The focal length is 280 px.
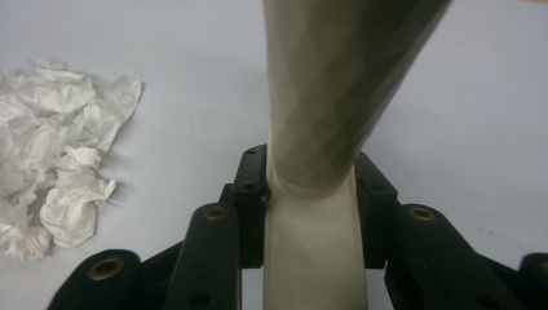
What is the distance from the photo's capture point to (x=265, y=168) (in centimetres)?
9.3

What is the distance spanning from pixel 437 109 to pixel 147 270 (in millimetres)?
201

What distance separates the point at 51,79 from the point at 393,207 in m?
0.218

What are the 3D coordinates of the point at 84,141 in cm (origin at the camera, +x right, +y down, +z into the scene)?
(-12.3, -0.9, 18.2)

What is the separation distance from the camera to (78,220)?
16.5 cm

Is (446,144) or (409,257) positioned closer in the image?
(409,257)

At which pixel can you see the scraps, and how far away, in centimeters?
[52, 149], 17.0 centimeters

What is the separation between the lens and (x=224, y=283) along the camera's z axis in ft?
0.172

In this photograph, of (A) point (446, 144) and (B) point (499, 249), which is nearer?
(B) point (499, 249)

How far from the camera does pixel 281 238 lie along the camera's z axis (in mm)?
77

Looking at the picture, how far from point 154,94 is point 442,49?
225 millimetres

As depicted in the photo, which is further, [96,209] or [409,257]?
[96,209]

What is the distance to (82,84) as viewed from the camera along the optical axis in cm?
19.1

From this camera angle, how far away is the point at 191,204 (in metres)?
0.174

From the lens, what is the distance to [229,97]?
0.209 meters

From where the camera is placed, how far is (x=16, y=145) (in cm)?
16.4

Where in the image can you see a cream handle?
(317, 141)

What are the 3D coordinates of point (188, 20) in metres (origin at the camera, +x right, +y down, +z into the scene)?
(-0.076, -0.122, 0.250)

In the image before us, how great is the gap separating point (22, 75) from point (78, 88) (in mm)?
30
